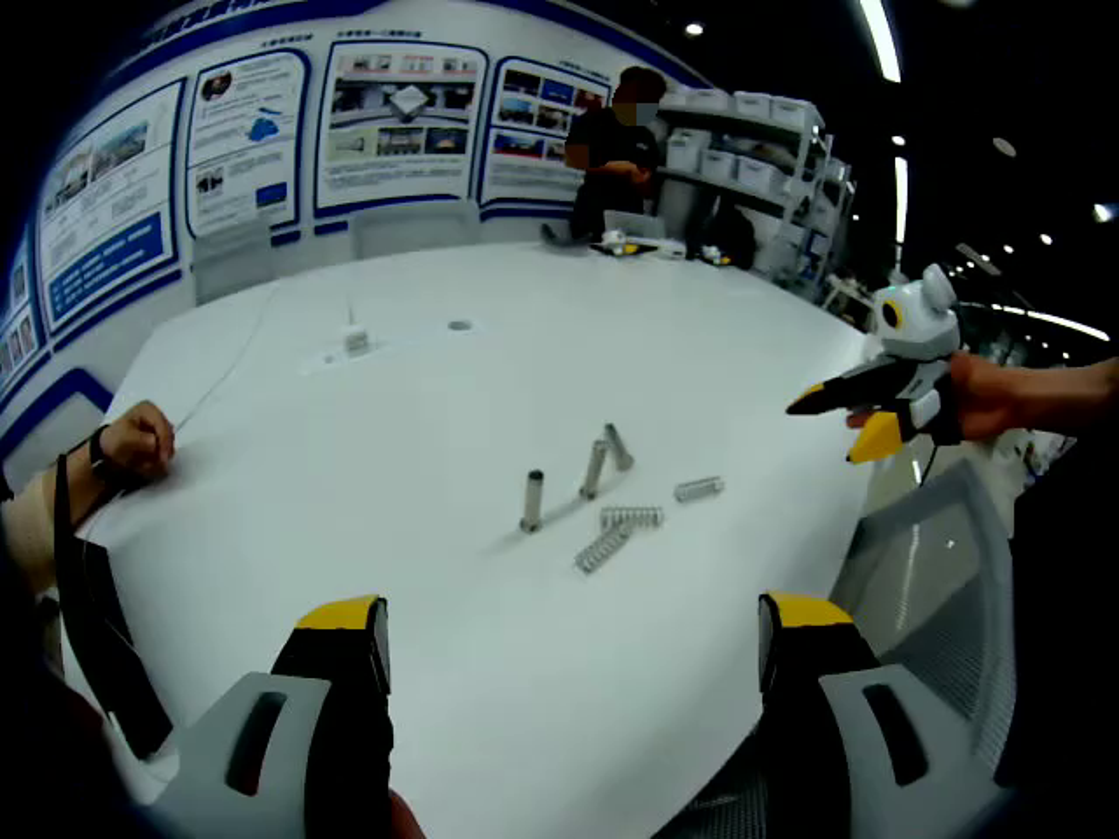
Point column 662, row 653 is 0.0 centimetres above the work surface.
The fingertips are 12.3 centimetres off the work surface.
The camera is 23.9 centimetres above the work surface.
